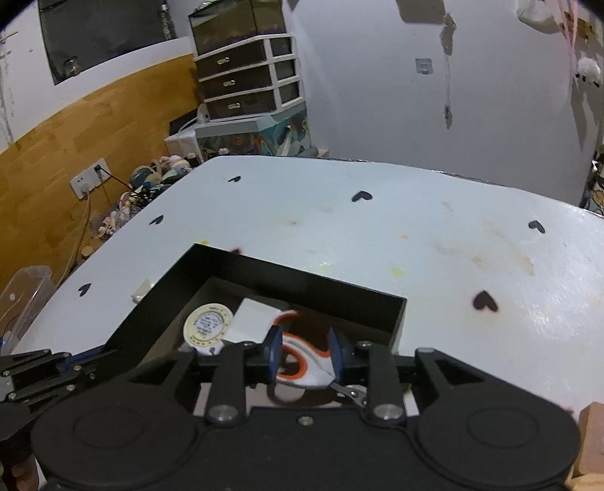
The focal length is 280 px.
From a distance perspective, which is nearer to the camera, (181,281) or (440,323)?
(440,323)

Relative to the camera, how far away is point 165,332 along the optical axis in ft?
0.775

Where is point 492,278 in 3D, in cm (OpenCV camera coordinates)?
(19.0, 1.6, 24.5)

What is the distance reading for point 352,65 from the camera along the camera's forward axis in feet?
2.637

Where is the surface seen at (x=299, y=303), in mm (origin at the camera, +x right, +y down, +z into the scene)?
(-7, 34, 233)

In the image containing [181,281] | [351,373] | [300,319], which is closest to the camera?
[351,373]

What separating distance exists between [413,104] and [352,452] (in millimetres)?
1018

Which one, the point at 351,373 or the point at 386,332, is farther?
the point at 386,332

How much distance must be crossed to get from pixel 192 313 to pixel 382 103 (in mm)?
939

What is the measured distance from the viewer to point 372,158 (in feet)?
3.360

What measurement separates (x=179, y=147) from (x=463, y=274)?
1135mm

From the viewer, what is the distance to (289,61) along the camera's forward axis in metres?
0.825

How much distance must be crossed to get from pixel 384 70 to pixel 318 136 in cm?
39.6

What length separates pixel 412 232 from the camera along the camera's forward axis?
1.040 ft

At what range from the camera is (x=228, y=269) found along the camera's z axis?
0.826ft

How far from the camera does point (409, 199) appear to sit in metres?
0.364

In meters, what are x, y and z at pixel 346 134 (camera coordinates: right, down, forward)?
(0.148, -0.499, 1.009)

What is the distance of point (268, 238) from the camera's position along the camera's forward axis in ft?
1.158

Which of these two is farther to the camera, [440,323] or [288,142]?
[288,142]

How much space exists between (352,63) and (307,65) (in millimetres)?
184

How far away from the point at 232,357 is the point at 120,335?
0.172 m

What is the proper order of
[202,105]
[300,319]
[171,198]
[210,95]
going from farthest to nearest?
[202,105], [210,95], [171,198], [300,319]

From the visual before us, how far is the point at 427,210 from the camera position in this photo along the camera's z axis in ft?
1.120
